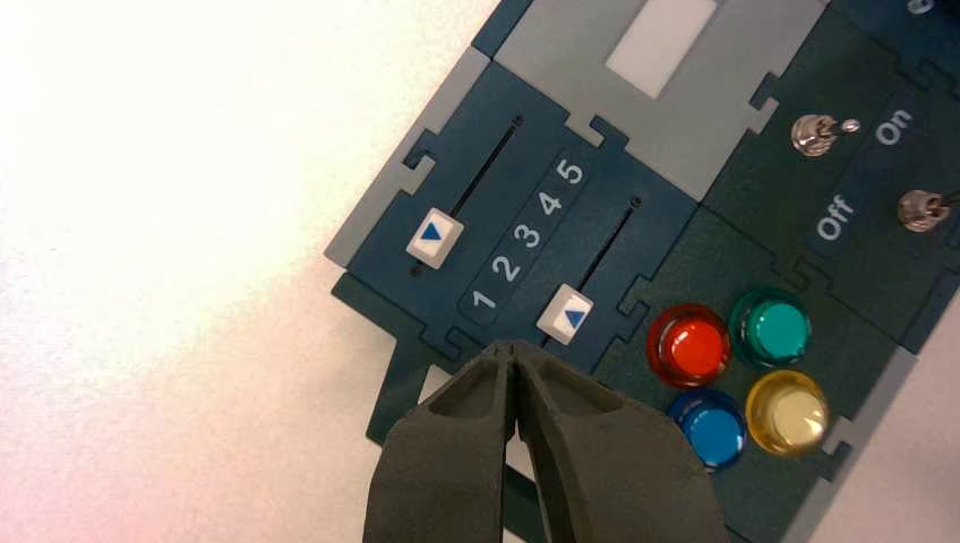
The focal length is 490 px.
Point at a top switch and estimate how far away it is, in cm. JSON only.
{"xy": [816, 132], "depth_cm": 20.8}
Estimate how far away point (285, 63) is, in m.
0.195
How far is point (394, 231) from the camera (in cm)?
19.7
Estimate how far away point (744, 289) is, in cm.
20.7
